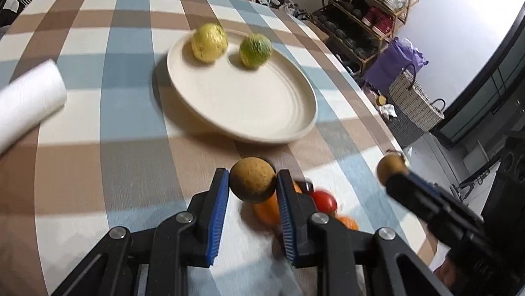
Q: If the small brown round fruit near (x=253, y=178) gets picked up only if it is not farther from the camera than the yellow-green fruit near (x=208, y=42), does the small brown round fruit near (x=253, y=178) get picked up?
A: yes
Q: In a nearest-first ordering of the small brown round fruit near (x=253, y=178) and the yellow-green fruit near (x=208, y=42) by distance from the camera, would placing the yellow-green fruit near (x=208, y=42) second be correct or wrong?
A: correct
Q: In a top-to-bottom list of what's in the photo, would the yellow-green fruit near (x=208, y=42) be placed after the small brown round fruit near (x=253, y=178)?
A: no
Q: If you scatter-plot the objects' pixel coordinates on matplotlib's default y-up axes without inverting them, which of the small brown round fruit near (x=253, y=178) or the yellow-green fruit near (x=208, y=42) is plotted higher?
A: the small brown round fruit
